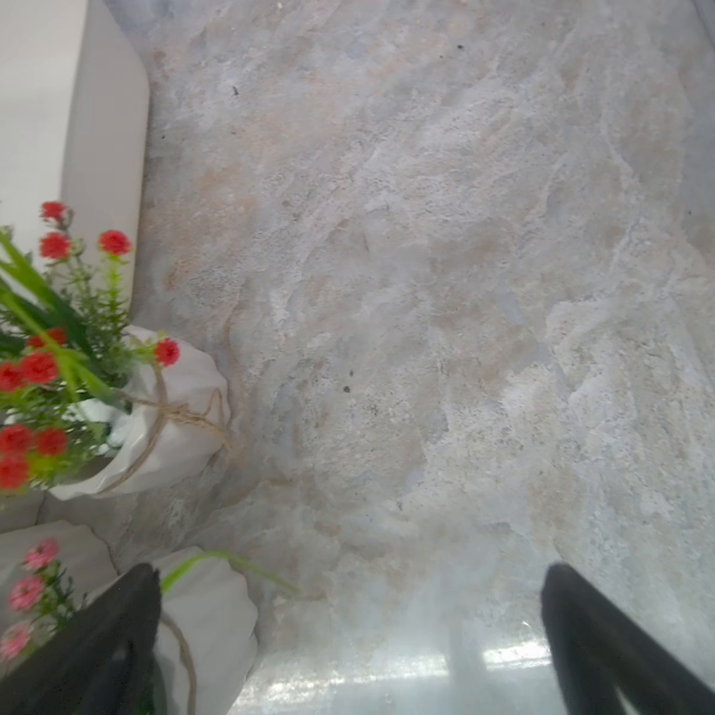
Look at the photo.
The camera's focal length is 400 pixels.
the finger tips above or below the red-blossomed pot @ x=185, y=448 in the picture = below
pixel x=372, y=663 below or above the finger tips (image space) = below
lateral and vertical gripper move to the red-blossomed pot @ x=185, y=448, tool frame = 0.104 meters left, then 0.063 meters down
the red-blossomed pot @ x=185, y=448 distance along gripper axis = 0.128 meters
